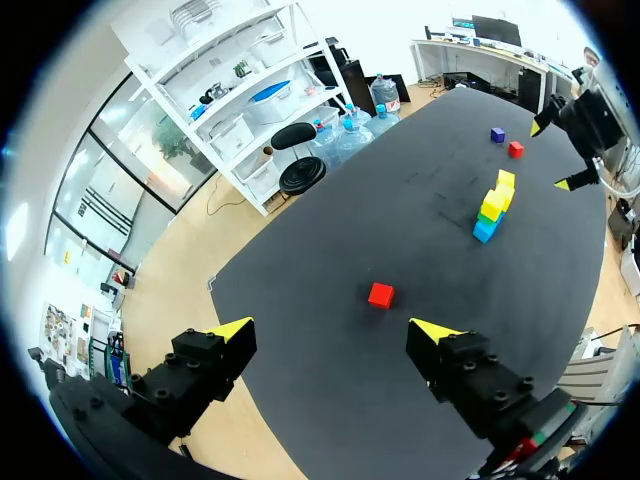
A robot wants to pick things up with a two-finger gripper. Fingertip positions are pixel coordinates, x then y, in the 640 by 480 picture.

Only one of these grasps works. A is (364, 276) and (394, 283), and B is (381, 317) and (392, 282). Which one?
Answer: B

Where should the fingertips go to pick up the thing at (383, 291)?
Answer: [[367, 295], [398, 302]]

